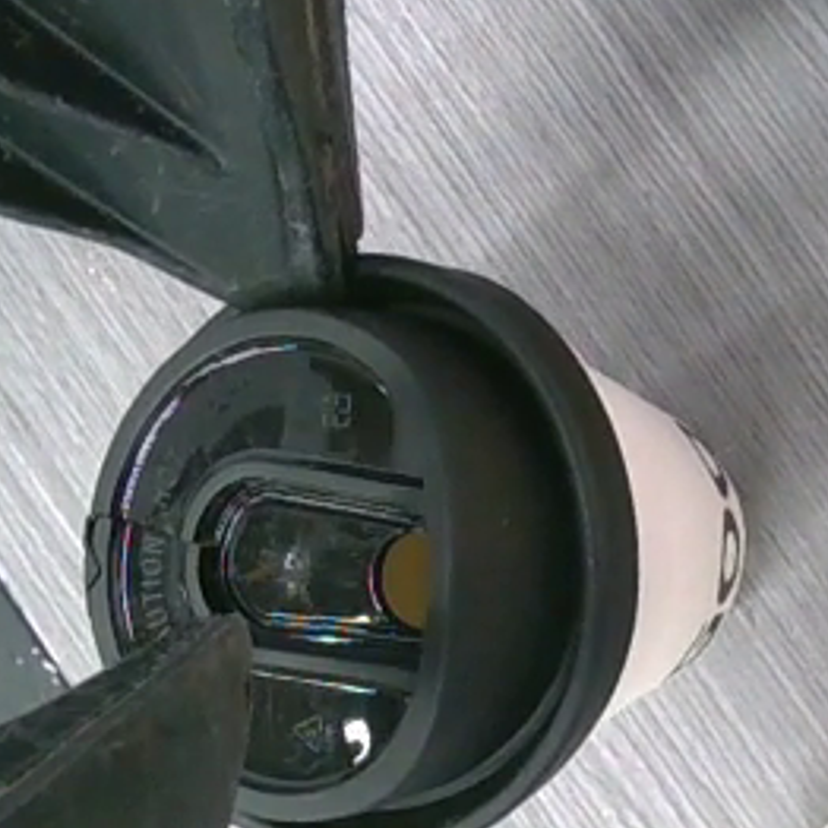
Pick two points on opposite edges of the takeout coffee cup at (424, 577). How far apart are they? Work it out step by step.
Physical span ~ 7.6 cm
Endpoints: (209, 323), (570, 751)
Span in the image = sqrt((570 - 209)**2 + (751 - 323)**2) = 560 px
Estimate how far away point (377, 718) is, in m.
0.161
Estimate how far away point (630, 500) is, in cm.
16.5
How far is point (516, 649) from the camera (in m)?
0.159
